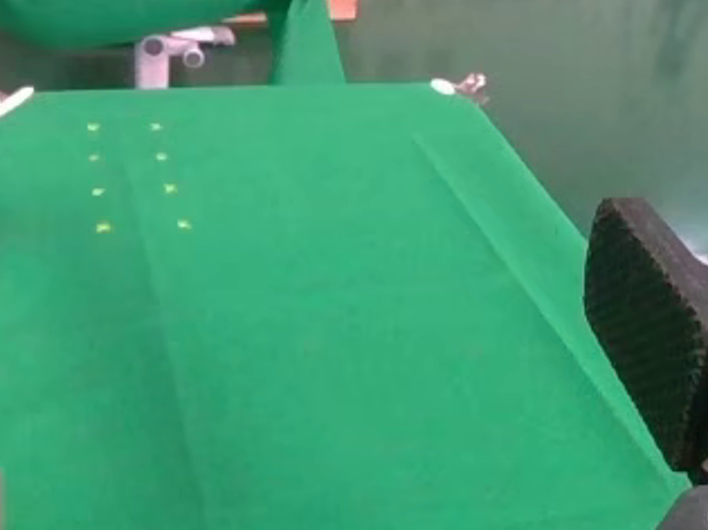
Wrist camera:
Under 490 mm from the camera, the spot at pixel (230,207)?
No.

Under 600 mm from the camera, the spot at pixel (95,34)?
No.

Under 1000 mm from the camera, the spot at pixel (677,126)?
No.

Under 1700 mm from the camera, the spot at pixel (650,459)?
Yes.

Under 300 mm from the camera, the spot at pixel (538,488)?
No.

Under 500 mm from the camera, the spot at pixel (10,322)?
No.

